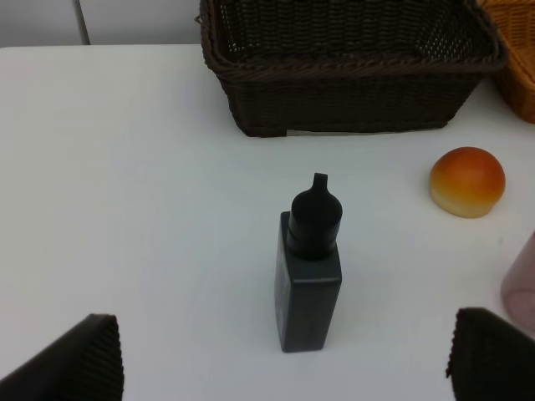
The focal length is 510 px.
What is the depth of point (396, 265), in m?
0.441
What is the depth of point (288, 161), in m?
0.514
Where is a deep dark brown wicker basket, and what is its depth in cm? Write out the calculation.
Position in the image: (351, 101)
Endpoints: (209, 68), (500, 68)
Size in pixels = 500 - 209 = 291 px
Real size ≈ 26.9 cm
Depth = focal length × real size / size in pixels = 510 × 26.9 / 291 = 47.1 cm
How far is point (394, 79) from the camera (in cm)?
47.3
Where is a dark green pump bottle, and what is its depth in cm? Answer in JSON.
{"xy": [310, 283], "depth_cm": 29.3}
